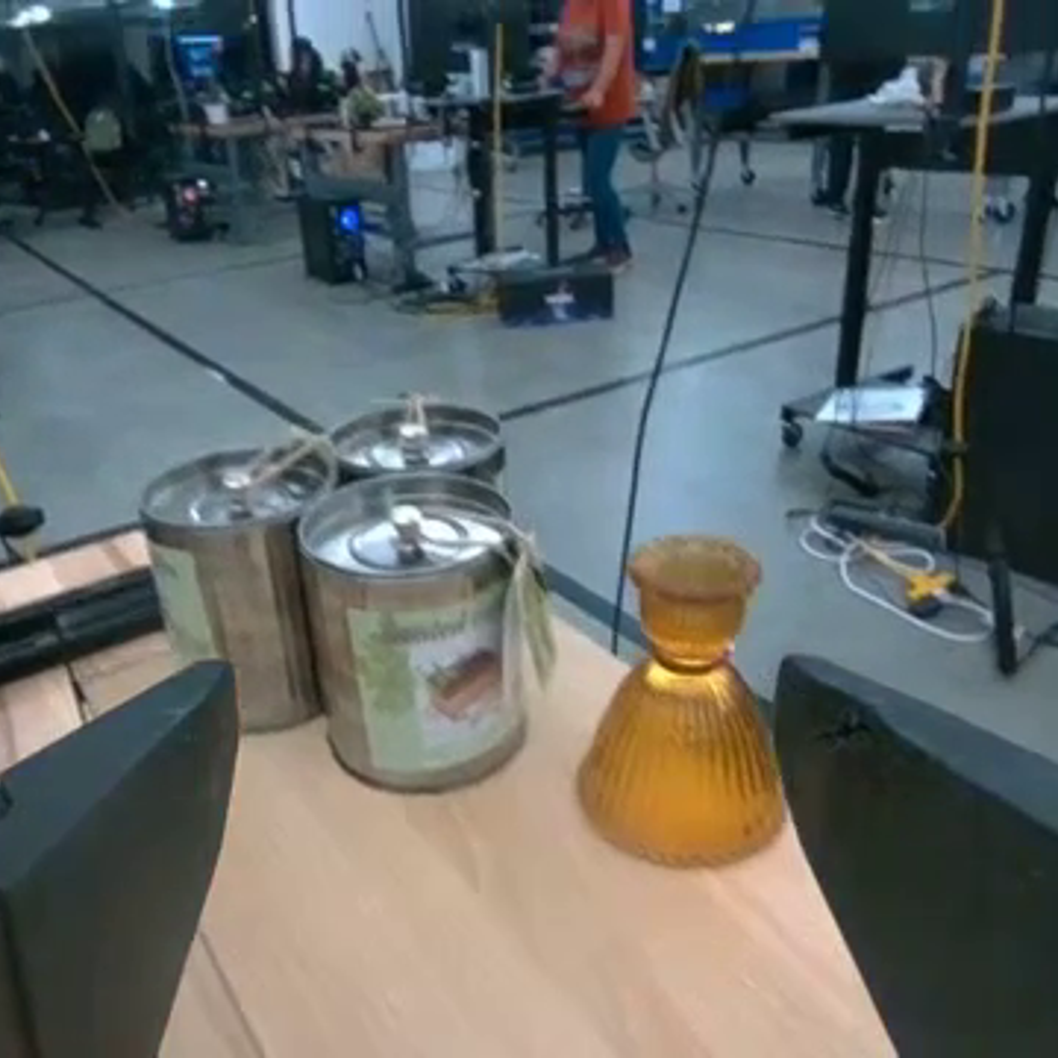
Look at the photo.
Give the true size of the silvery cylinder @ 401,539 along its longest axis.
113 mm
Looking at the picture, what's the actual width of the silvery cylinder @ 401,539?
65 mm
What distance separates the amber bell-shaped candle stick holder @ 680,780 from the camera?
301 mm
